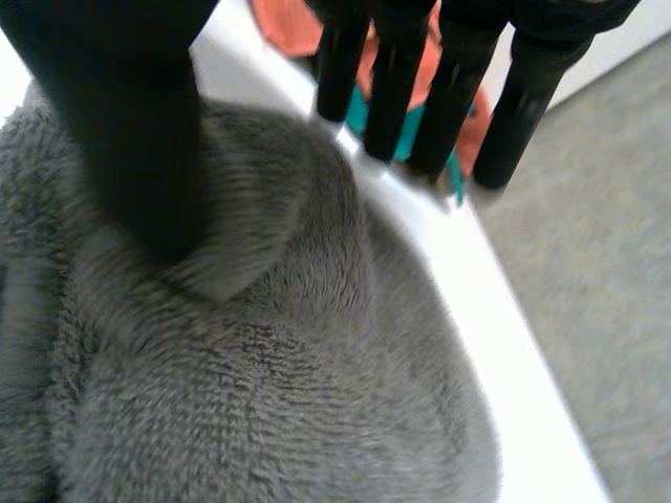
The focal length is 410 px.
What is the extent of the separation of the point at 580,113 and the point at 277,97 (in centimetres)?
67.6

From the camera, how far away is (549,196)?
0.750 m

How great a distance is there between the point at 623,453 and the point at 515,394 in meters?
0.247

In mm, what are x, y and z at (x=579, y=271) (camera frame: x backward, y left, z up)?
(-668, -403, -39)

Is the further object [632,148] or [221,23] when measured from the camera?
[632,148]

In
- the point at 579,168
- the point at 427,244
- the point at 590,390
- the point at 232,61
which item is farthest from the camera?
the point at 579,168

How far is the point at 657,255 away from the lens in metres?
0.604

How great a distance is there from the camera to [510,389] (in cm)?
43.3

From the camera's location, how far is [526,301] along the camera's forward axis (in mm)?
705

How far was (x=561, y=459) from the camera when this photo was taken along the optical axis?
0.450 m

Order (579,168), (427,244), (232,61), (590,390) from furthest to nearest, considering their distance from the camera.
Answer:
(579,168), (590,390), (427,244), (232,61)

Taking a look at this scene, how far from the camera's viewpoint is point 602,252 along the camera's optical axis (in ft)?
2.148

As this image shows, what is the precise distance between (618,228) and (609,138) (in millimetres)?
176

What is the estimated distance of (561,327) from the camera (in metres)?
0.653

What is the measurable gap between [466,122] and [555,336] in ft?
1.249

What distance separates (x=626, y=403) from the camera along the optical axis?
56.2 cm

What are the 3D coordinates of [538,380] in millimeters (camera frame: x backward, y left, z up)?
(-552, -278, -179)

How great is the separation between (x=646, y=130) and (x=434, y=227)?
0.461 metres

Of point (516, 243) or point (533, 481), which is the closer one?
point (533, 481)

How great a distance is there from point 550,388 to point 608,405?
3.09 inches

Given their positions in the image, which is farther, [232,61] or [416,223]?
[416,223]

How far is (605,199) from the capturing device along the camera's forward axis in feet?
2.242

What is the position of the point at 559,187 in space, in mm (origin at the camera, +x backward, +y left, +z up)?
(-745, -412, 111)
